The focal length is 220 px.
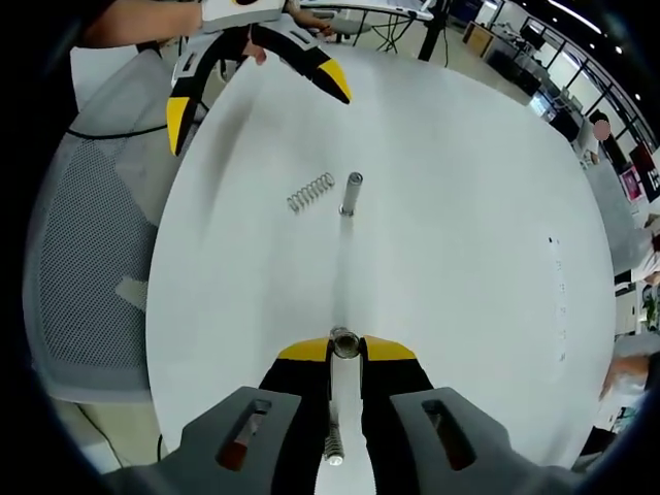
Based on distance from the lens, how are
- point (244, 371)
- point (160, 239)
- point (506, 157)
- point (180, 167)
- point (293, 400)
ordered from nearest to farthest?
point (293, 400)
point (244, 371)
point (160, 239)
point (180, 167)
point (506, 157)

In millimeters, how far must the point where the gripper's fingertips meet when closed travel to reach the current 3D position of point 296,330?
69

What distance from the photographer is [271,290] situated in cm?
18.8

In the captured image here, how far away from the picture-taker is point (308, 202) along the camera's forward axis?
22.0 cm

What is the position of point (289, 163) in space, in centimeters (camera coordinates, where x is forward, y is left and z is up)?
(23.4, 5.7, 9.2)

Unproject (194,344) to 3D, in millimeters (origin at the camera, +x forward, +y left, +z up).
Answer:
(161, 140, -98)

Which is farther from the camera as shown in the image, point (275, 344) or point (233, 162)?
point (233, 162)

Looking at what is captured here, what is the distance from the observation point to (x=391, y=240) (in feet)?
0.705

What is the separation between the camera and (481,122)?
321 mm

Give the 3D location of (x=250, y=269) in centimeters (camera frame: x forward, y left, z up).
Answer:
(19.2, 8.3, -2.4)

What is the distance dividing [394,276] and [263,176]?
0.573 ft

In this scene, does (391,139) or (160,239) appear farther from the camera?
(391,139)

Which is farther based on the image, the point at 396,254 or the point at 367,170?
the point at 367,170

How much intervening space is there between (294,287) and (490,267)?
0.225m

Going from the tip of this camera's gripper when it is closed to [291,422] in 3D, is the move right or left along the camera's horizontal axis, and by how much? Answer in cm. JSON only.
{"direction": "left", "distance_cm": 1.7}

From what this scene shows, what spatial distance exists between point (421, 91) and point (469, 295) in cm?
37.2

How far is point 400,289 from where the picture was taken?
0.656 feet

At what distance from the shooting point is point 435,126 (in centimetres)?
28.8

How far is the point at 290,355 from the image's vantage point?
87 millimetres

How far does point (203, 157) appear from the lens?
0.229 m

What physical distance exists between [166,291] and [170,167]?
0.571 ft

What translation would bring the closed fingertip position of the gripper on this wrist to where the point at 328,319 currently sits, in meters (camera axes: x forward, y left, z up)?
(0.059, 0.013, -0.005)

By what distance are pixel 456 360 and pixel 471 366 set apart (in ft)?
0.086

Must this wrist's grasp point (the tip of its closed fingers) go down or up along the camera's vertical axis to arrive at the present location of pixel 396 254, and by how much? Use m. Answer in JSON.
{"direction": "up", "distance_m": 0.052}

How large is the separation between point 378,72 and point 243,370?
51.6 cm

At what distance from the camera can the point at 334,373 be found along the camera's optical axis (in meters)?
0.168

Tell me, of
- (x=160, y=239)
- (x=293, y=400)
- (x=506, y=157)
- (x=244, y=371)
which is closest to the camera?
(x=293, y=400)
